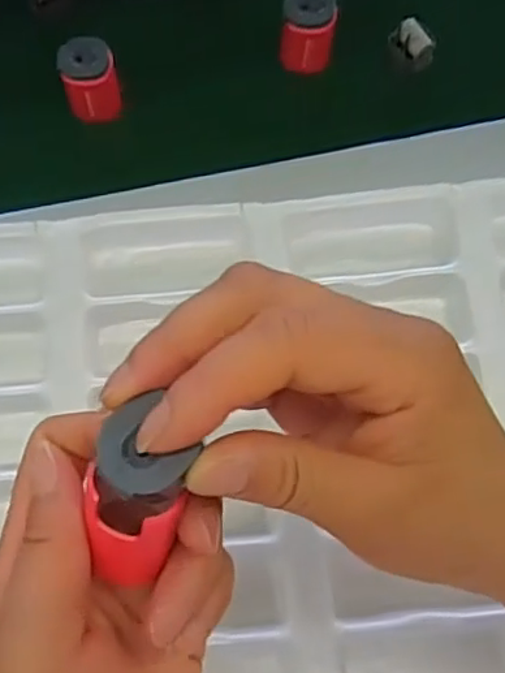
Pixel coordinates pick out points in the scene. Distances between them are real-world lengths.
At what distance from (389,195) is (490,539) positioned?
239 mm

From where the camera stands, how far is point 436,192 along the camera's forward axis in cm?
42.1

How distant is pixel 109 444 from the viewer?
19.2 centimetres

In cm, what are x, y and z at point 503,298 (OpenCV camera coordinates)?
(13.4, -1.9, 41.5)

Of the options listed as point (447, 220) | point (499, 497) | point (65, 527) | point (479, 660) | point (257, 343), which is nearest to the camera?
point (257, 343)

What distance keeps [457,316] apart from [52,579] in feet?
0.90

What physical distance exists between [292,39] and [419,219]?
12.9 centimetres

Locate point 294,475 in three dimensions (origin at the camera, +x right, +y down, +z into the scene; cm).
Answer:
(1.1, 3.8, 19.9)

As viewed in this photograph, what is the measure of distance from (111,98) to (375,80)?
7.69 inches

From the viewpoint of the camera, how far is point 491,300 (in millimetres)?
406

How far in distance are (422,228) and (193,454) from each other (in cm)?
27.0

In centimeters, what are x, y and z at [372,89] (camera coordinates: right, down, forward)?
(8.2, -17.0, 54.2)

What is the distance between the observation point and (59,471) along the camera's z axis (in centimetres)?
21.0

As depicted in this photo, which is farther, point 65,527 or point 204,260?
point 204,260

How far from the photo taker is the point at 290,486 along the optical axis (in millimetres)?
198

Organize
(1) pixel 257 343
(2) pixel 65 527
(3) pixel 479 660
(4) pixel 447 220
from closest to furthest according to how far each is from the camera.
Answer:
(1) pixel 257 343 < (2) pixel 65 527 < (3) pixel 479 660 < (4) pixel 447 220

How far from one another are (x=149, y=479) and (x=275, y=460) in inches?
1.35

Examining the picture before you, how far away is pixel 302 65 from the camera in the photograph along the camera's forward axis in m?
0.46

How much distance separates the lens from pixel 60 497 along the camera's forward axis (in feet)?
0.68

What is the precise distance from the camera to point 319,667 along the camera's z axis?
0.34 m

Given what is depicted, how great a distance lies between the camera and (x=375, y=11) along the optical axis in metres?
0.53

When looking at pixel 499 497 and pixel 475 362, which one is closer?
pixel 499 497

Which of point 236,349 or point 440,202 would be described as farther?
point 440,202
